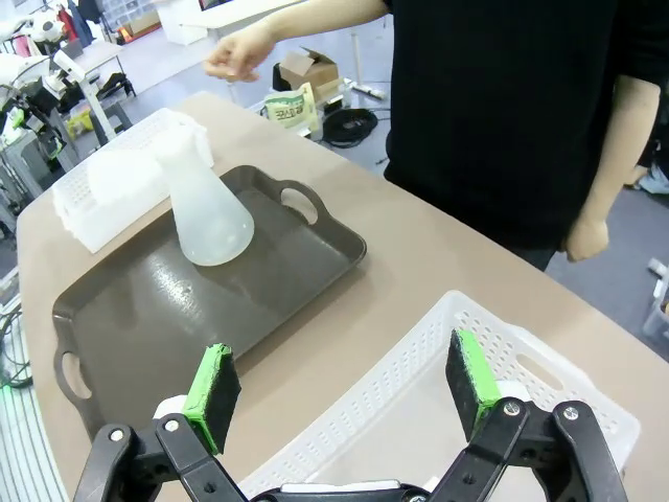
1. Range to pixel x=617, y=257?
approx. 52.3 in
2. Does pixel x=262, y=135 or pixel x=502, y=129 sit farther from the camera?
pixel x=262, y=135
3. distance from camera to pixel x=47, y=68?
approx. 18.6 in
